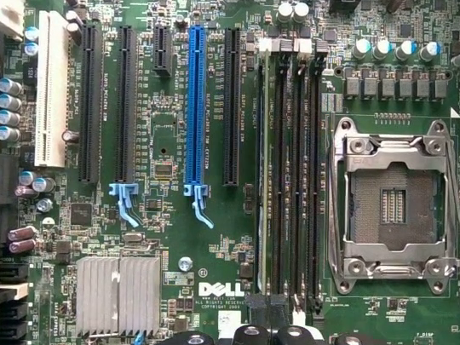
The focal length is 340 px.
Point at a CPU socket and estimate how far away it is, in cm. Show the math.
Location: (391, 230)
Endpoints: (394, 135), (394, 278)
Span in pixels = 278 − 135 = 143 px
Physical span ≈ 8.4 cm
Distance = focal length × physical span / span in pixels = 340 × 8.4 / 143 = 20.0 cm
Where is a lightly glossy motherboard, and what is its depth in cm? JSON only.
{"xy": [227, 143], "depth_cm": 19.4}
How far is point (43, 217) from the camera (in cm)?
19.6
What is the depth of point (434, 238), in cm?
19.8
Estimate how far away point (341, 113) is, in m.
0.200
